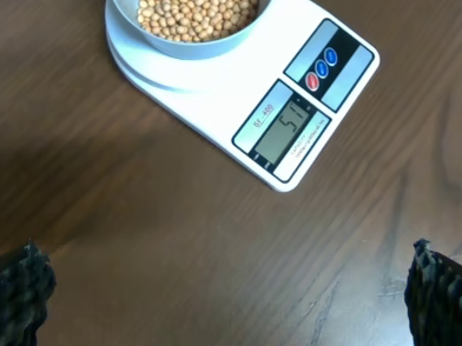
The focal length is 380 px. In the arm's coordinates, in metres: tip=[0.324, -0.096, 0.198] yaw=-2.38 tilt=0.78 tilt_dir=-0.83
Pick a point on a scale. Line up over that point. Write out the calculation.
Scale: pixel (265, 97)
Where the gripper would land: (222, 266)
Offset right in the image: about 0.032 m
Offset up in the image: about 0.129 m
Image right, in the arm's axes = (cos(yaw), sin(yaw)) = (cos(-2.38), sin(-2.38)) = (-0.724, -0.690)
Image up, in the arm's axes = (-sin(yaw), cos(yaw)) = (0.690, -0.724)
Move = offset right * image right + offset up * image up = 0.032 * (-0.724, -0.690) + 0.129 * (0.690, -0.724) = (0.066, -0.115) m
Goal = tip + move = (0.324, -0.096) + (0.066, -0.115) = (0.390, -0.211) m
Length of the move = sqrt(0.066^2 + (-0.115)^2) = 0.133 m
Already lined up (within 0.02 m)? 0.133 >= 0.02, so no
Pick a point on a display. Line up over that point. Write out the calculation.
Display: pixel (289, 124)
Where the gripper would land: (222, 266)
Offset right in the image: about 0.051 m
Offset up in the image: about 0.109 m
Image right, in the arm's axes = (cos(yaw), sin(yaw)) = (cos(-2.38), sin(-2.38)) = (-0.724, -0.690)
Image up, in the arm's axes = (-sin(yaw), cos(yaw)) = (0.690, -0.724)
Move = offset right * image right + offset up * image up = 0.051 * (-0.724, -0.690) + 0.109 * (0.690, -0.724) = (0.038, -0.114) m
Goal = tip + move = (0.324, -0.096) + (0.038, -0.114) = (0.362, -0.210) m
Length of the move = sqrt(0.038^2 + (-0.114)^2) = 0.120 m
Already lined up (within 0.02 m)? 0.120 >= 0.02, so no
